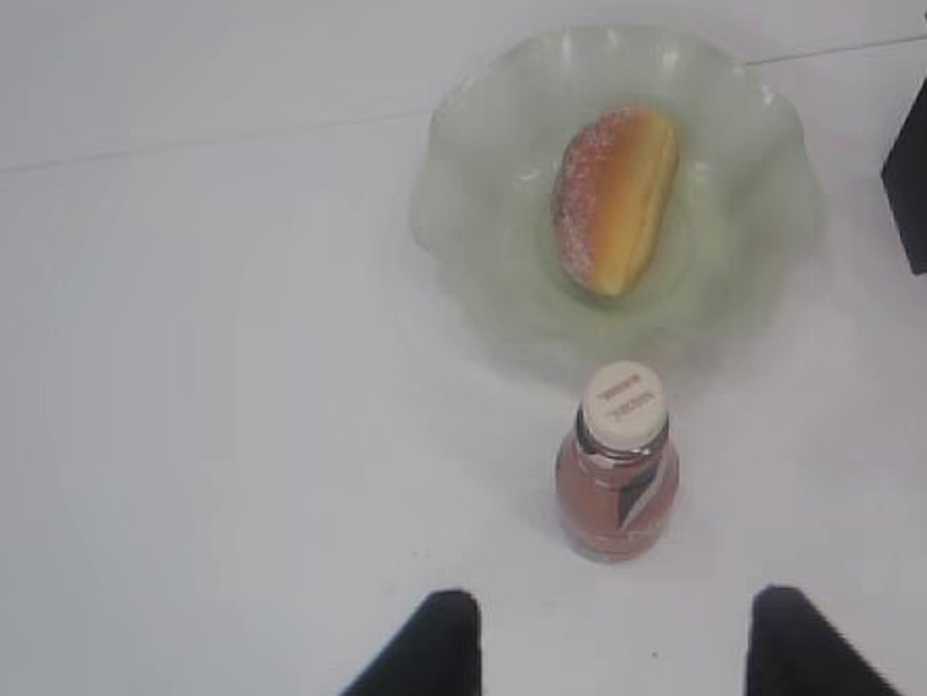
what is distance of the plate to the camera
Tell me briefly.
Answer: 58.4 cm.
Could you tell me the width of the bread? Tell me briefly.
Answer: The bread: about 5.8 cm.
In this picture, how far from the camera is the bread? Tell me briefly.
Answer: About 53.8 cm.
